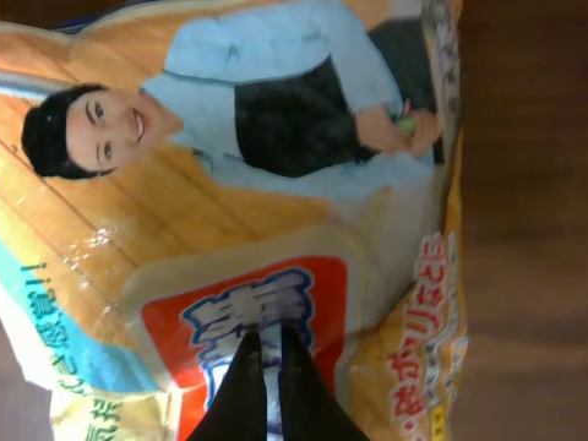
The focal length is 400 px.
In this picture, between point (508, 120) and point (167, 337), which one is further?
point (508, 120)

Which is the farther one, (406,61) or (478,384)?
(478,384)

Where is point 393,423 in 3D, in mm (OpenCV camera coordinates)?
(24, 50, 100)

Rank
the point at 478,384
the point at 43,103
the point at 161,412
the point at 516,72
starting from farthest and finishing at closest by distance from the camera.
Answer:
1. the point at 478,384
2. the point at 516,72
3. the point at 161,412
4. the point at 43,103

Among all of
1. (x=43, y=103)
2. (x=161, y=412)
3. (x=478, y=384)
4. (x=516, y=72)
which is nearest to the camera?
(x=43, y=103)

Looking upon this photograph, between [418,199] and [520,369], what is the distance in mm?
94

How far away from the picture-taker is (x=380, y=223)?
85mm

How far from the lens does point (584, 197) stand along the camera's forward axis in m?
0.132

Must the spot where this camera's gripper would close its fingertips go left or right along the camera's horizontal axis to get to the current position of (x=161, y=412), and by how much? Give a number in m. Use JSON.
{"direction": "left", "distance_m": 0.024}

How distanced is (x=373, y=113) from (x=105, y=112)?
0.052 metres

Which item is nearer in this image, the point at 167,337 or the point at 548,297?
the point at 167,337

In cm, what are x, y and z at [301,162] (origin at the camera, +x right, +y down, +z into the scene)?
(0.1, -1.2, 8.0)

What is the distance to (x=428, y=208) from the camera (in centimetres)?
8.9

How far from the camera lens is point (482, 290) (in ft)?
0.444

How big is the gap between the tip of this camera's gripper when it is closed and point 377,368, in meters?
0.028

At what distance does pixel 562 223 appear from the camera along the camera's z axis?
13.3 centimetres

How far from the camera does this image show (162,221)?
7.8cm

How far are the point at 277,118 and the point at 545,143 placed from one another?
9.3 centimetres

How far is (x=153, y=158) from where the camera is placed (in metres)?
0.076

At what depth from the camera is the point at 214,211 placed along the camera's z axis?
7.9cm

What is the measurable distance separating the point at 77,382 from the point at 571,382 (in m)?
0.159

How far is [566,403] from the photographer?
0.488 ft

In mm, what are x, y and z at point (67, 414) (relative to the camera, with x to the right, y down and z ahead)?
(-55, 48, 92)

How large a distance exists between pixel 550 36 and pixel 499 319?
88mm

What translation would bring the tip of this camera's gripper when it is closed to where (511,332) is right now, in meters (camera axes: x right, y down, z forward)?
(0.082, 0.003, 0.046)

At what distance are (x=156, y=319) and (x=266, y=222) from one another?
0.102 ft

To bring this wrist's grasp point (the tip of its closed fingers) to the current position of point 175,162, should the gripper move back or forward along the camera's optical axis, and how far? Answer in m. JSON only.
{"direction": "back", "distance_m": 0.018}
